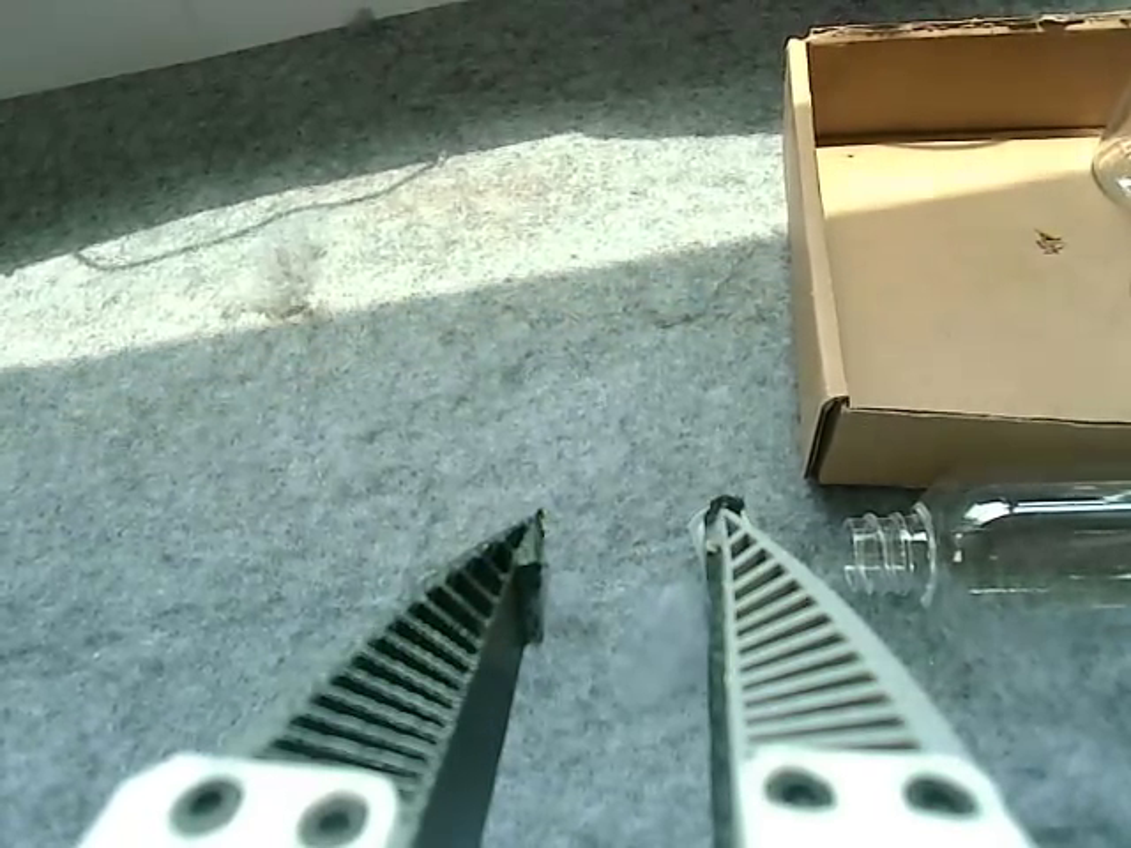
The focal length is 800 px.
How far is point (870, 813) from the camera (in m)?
0.071
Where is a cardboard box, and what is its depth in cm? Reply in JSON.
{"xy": [960, 246], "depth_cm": 26.2}
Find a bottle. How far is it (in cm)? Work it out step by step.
Position in the image: (1031, 539)
Endpoints: (986, 596), (988, 483)
Span in pixels = √((988 - 986)² + (596 - 483)²) = 113 px
Real span ≈ 2.8 cm
Depth = focal length × real span / span in pixels = 800 × 2.8 / 113 = 19.8 cm
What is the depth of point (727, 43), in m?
0.339
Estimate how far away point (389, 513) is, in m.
0.238
